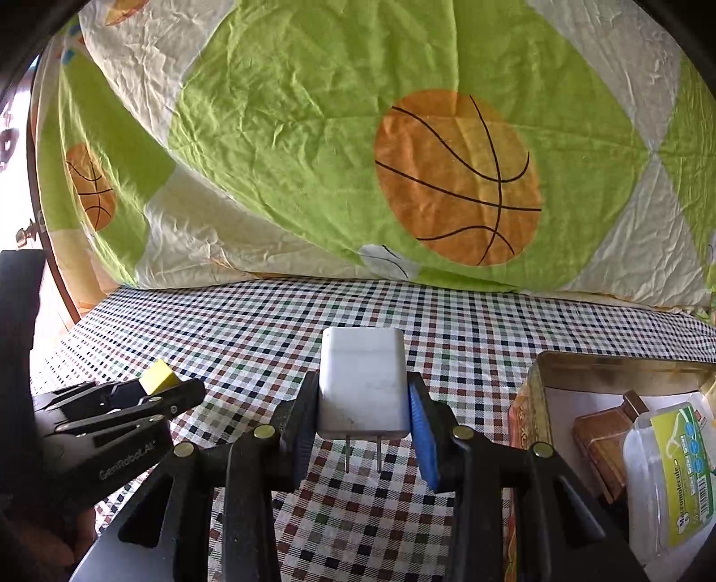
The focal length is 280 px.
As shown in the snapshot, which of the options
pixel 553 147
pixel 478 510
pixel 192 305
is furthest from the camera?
pixel 192 305

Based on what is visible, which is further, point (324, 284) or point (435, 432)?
point (324, 284)

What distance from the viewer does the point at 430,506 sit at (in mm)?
121

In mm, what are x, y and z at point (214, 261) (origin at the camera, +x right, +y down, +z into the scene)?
(-186, -59, 310)

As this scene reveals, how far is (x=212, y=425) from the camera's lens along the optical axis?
16.6 centimetres

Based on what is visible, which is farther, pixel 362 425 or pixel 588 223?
pixel 588 223

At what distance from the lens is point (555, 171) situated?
177mm

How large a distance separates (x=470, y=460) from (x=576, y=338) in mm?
244

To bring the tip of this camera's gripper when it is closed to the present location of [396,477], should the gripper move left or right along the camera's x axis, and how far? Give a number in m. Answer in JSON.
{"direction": "right", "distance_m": 0.020}

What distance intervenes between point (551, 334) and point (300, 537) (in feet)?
0.882

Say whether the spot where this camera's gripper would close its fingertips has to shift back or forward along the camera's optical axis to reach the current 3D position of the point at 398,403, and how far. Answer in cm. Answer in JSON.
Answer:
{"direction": "back", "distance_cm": 2.8}

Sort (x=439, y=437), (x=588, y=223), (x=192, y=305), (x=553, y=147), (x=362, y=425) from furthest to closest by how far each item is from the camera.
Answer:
(x=192, y=305) → (x=588, y=223) → (x=553, y=147) → (x=362, y=425) → (x=439, y=437)

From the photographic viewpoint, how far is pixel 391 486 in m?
0.134

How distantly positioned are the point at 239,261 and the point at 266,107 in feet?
0.605

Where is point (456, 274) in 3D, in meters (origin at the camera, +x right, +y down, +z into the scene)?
(0.100, -0.036, 0.276)

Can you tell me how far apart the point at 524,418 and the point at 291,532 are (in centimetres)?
14.8

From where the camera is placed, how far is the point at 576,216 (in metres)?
0.195

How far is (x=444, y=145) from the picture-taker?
188 mm

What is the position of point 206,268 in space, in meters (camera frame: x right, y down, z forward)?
(-0.202, -0.052, 0.316)

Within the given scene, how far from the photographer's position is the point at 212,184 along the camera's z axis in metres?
0.251

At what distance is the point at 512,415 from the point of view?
156 millimetres

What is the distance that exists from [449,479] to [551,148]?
25.7cm

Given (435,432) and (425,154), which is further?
(425,154)

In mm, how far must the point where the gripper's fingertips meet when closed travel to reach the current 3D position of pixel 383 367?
24

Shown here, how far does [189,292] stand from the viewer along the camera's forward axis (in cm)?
33.0

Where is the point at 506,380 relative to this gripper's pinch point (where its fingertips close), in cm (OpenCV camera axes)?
(11.4, 2.1, 6.3)

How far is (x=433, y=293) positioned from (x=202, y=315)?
10.52 inches
